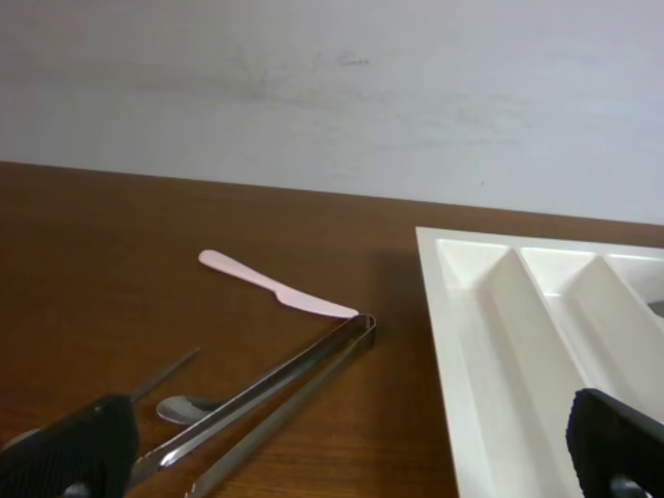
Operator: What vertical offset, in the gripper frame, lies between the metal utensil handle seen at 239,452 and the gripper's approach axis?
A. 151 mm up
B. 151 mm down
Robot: B. 151 mm down
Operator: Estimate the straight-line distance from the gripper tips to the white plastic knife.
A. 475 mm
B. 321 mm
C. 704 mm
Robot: B. 321 mm
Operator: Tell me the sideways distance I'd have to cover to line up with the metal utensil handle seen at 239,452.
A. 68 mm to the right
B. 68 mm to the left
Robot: B. 68 mm to the left
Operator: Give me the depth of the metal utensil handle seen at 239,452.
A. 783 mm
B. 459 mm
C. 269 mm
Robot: C. 269 mm
